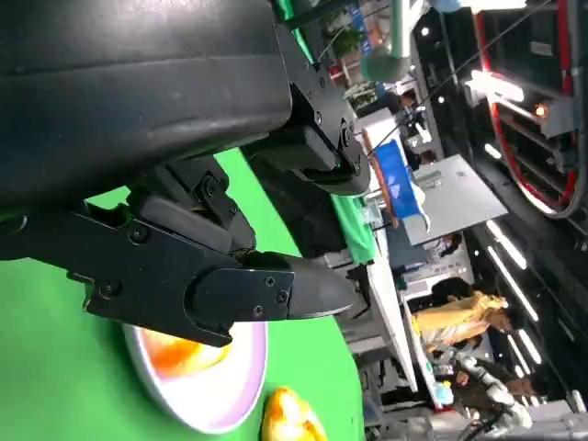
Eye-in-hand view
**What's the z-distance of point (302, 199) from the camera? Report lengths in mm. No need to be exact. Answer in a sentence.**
Along the camera's viewing axis, point (302, 199) is 1016 millimetres out.

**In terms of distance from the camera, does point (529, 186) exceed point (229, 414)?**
yes

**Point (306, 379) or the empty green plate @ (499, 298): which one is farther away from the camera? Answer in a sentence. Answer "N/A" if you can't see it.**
N/A

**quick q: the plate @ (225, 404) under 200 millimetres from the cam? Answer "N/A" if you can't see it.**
no

